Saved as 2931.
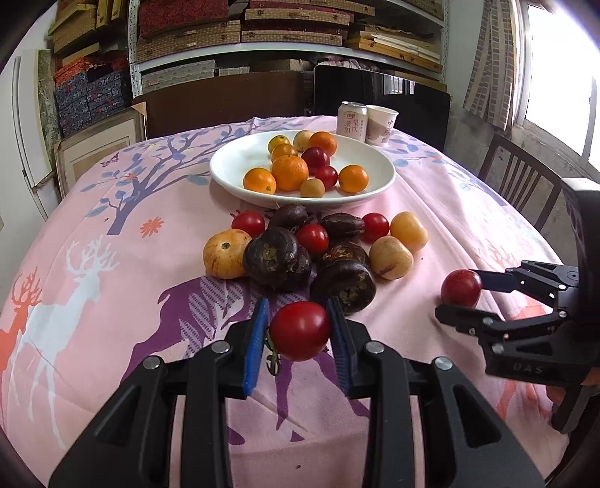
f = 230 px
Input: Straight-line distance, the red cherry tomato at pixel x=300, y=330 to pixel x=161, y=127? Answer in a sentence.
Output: It's about 124.1 centimetres.
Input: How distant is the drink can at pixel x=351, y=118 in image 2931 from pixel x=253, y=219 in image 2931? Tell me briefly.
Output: Estimated: 34.1 centimetres.
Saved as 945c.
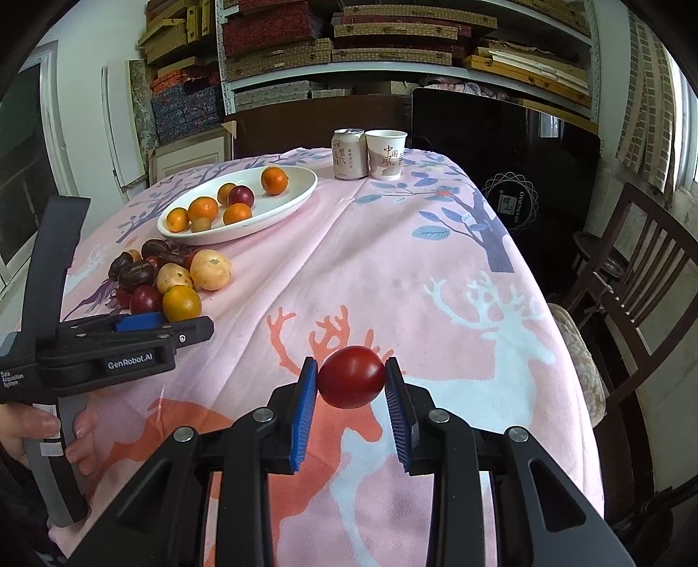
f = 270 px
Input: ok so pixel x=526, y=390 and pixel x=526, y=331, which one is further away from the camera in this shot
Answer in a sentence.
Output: Pixel x=526, y=331 lies farther out.
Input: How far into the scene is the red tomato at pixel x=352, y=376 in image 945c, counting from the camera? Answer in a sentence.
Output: It's roughly 10.7 centimetres from the lens.
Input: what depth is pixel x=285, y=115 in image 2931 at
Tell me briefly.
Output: 106.5 centimetres or so.
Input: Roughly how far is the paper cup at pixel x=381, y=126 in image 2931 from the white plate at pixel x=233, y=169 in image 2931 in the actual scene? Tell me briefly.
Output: roughly 32.9 centimetres
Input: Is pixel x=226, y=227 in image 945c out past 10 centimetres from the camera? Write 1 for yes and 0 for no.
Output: 1
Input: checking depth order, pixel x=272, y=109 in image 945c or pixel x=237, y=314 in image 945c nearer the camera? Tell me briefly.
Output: Looks like pixel x=237, y=314 in image 945c.
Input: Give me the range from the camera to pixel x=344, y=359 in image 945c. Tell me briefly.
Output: 11.2 centimetres from the camera.
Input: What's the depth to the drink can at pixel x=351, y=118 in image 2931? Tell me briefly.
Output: Around 40.6 centimetres.
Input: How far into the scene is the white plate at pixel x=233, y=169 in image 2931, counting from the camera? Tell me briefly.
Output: Roughly 30.5 centimetres.
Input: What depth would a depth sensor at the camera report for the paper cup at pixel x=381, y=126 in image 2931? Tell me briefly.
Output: Close to 42.0 centimetres.
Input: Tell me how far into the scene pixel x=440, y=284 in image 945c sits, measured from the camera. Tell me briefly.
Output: About 22.6 centimetres.
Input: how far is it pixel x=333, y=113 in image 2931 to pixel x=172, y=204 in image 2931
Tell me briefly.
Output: roughly 106.0 centimetres
